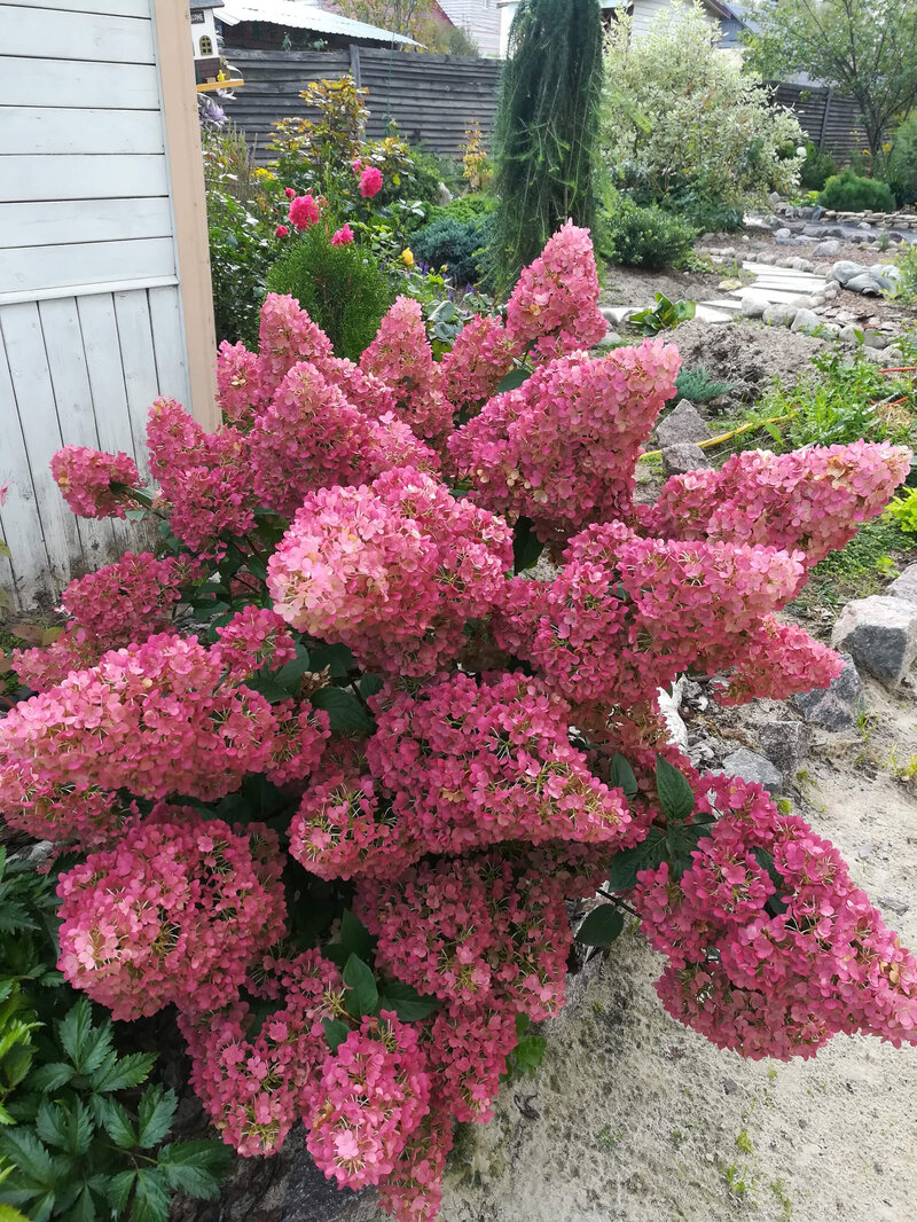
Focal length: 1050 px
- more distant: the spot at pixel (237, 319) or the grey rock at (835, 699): spot at pixel (237, 319)
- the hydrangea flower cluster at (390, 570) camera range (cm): 89.8
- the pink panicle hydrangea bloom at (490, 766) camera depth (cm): 95.1
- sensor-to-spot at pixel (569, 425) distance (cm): 102.6
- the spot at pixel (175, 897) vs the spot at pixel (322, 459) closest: spot at pixel (175, 897)
